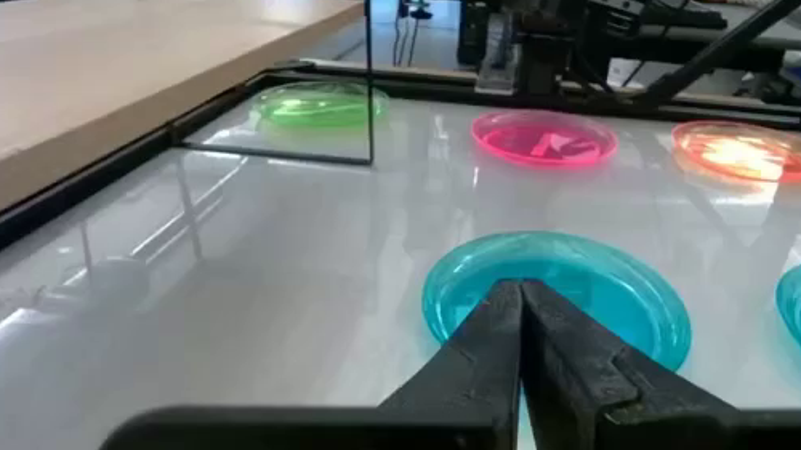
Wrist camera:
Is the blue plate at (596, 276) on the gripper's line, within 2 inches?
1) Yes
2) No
2
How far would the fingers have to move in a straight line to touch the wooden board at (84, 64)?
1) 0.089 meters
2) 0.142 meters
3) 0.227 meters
3
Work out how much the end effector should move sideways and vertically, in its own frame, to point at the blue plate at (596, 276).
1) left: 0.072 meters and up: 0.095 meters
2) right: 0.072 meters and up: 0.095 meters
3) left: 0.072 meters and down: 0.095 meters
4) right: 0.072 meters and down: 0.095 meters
4
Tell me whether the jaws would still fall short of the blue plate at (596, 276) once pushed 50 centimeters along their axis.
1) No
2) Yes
1
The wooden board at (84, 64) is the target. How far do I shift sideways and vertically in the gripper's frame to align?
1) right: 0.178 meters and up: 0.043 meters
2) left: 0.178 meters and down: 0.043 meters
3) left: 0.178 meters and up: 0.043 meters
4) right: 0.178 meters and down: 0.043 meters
3
